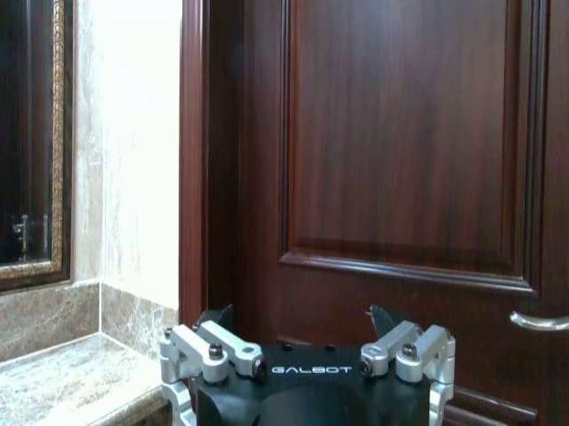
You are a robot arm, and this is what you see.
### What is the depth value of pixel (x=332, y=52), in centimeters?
57.0 cm

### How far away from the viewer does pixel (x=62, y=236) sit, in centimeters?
74.4 cm

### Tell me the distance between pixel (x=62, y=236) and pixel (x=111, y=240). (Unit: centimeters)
11.3 cm

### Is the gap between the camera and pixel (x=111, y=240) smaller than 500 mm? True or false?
false

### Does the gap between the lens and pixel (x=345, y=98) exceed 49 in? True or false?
false

